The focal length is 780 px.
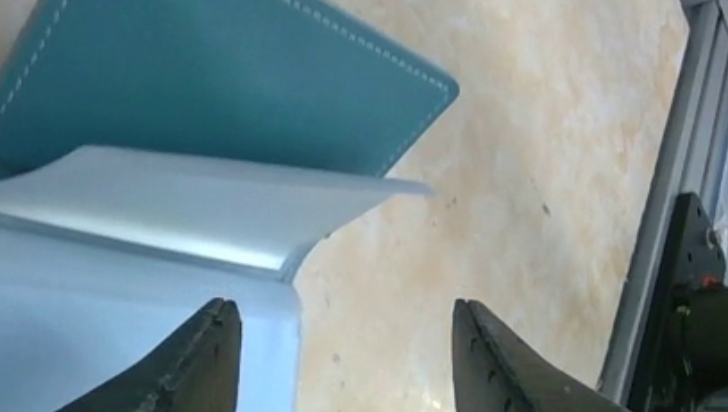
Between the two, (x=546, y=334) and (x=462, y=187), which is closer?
(x=462, y=187)

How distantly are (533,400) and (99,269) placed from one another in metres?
0.113

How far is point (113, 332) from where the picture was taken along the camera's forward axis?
0.173m

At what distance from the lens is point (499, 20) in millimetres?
353

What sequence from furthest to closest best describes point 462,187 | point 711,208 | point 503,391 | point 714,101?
point 714,101
point 711,208
point 462,187
point 503,391

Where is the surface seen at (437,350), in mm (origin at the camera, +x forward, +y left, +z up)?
(282, -27, -53)

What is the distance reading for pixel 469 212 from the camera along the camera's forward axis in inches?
12.28

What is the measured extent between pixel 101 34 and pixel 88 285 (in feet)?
0.191

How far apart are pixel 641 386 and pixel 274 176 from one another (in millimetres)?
289

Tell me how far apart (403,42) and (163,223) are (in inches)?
5.58

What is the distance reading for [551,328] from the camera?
13.80 inches

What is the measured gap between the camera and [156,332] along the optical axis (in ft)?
0.597

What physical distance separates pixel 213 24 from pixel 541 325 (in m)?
0.240

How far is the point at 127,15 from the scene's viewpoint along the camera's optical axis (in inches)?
5.52

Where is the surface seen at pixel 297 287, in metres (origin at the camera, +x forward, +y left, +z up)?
(0.232, 0.020, -0.025)

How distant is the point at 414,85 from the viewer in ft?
0.615

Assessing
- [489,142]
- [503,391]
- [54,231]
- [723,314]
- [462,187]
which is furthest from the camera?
[723,314]

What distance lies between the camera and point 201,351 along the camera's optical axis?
11.2cm

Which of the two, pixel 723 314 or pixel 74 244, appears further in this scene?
pixel 723 314

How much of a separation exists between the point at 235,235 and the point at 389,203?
0.085m

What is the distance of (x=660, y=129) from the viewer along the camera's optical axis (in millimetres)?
496

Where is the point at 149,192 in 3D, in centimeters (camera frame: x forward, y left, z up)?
(17.1, 4.8, 0.3)

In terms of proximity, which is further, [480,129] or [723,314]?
[723,314]
